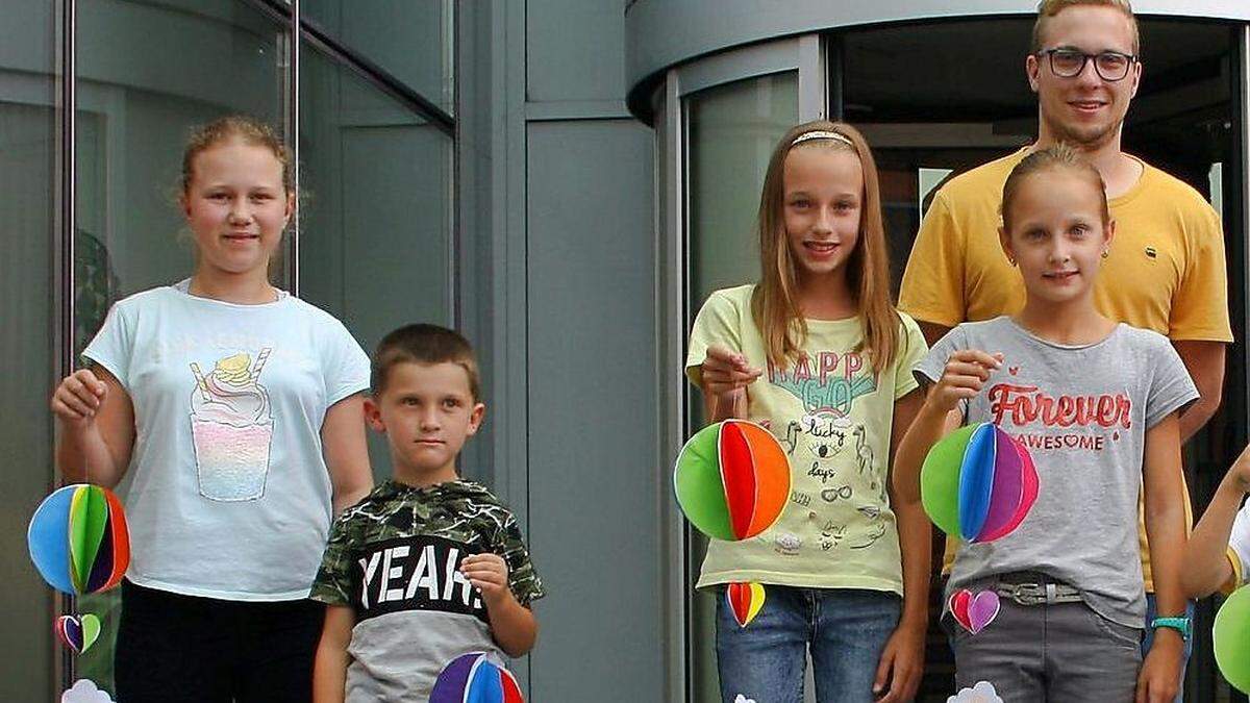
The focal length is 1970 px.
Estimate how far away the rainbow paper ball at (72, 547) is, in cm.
351.4
